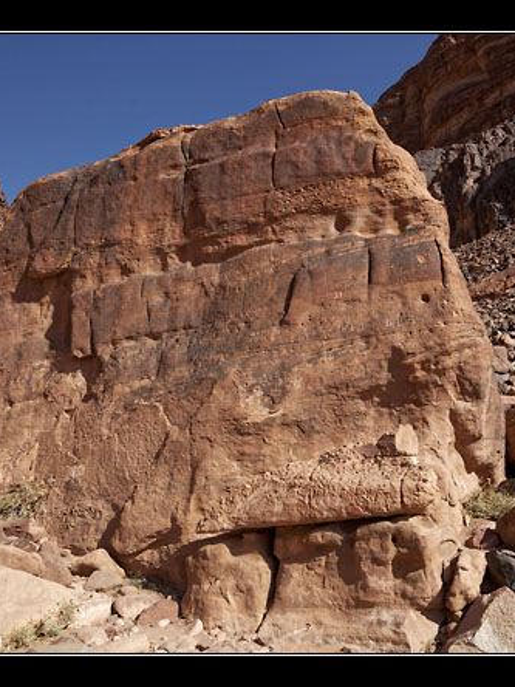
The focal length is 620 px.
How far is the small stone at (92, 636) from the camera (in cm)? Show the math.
Opposite edges: (77, 636), (108, 636)
Actual size ≈ 24.0 cm
Size in pixels = 108 - 77 = 31 px
Distance from the camera = focal length · actual size / size in pixels = 620 · 24.0 / 31 = 480.0 cm
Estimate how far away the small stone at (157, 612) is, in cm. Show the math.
Opposite edges: (135, 621), (179, 609)
Actual size ≈ 37.8 cm
Size in pixels = √((179 - 135)² + (621 - 609)²) = 46 px
Distance from the camera = focal length · actual size / size in pixels = 620 · 37.8 / 46 = 509.5 cm
